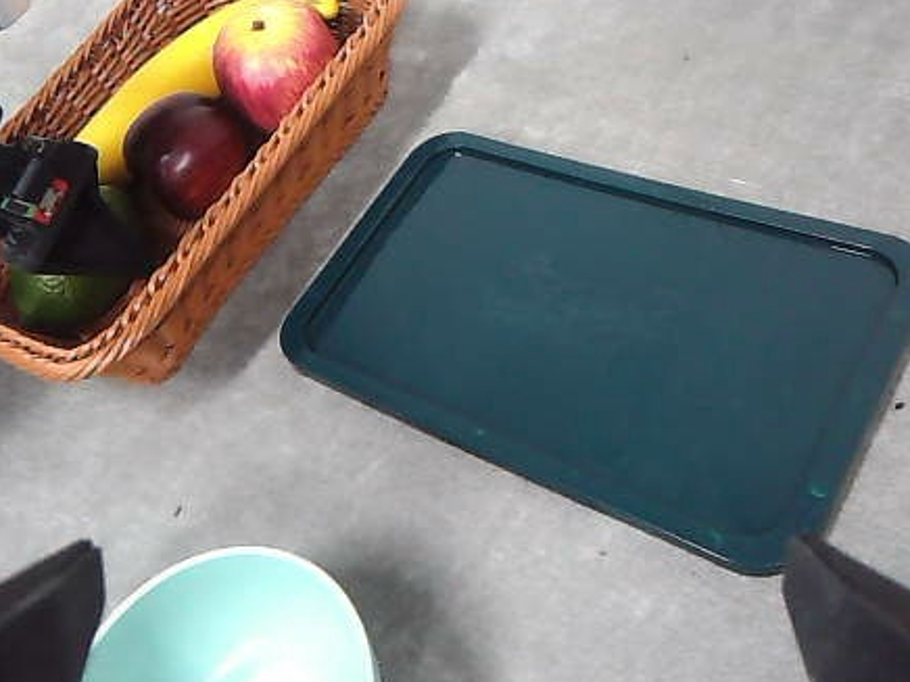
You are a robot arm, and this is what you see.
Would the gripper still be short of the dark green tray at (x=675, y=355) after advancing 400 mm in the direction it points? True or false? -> False.
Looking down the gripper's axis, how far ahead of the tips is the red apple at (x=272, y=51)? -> 41.6 cm.
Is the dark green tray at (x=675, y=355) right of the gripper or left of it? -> Right.
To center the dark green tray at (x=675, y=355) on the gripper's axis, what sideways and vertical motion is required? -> 9.9 cm right and 8.0 cm down.
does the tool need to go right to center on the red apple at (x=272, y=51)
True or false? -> False.
